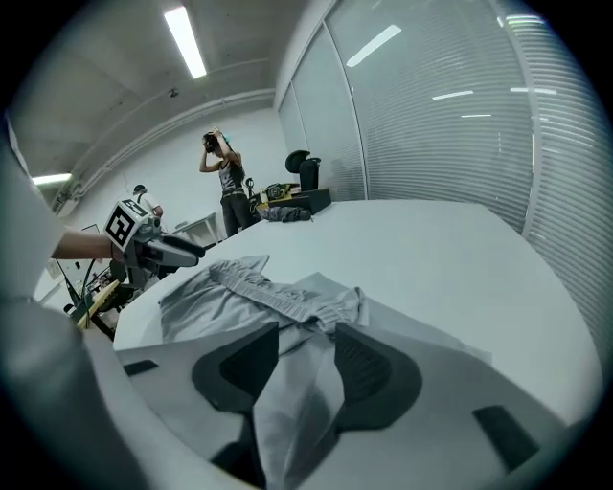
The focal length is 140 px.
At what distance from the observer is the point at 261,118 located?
219.6 centimetres

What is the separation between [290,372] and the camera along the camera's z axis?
11.2cm

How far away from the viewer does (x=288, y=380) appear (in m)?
0.106

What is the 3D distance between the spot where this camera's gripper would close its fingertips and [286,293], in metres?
0.093

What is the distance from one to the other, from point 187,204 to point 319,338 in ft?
11.221

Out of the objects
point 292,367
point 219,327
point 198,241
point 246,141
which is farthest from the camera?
point 198,241

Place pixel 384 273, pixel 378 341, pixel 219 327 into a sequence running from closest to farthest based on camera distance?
pixel 378 341
pixel 219 327
pixel 384 273

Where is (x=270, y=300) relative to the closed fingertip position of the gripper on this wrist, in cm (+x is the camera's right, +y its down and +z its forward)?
(-4.2, 1.6, 7.6)

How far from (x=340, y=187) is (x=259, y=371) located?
164.9 centimetres

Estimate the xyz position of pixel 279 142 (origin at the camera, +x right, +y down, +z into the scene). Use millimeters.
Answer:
(-559, -2120, 2474)

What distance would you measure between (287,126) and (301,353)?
298.2 centimetres

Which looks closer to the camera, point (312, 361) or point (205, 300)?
point (312, 361)

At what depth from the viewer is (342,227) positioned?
41.2 centimetres

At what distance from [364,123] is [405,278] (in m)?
1.212

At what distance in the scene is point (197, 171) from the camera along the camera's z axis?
7.260 feet

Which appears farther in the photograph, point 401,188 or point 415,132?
point 401,188

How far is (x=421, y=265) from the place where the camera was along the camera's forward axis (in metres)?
0.197

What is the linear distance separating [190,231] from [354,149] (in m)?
3.290

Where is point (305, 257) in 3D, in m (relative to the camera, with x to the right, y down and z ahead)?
(-0.005, 0.020, 0.305)

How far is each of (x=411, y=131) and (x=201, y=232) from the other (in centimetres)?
352.6

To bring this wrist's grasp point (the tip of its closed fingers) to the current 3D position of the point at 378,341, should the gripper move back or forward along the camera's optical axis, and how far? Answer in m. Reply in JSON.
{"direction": "back", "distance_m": 0.040}

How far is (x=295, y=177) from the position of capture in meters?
2.716

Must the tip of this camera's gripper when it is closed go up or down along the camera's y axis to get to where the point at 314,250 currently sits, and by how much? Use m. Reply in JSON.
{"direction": "up", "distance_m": 0.049}

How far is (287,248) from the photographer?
1.207 feet

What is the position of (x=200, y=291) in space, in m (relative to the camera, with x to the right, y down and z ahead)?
(-0.215, 0.086, 0.248)

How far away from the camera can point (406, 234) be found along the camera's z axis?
0.956 feet

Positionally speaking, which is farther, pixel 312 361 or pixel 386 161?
pixel 386 161
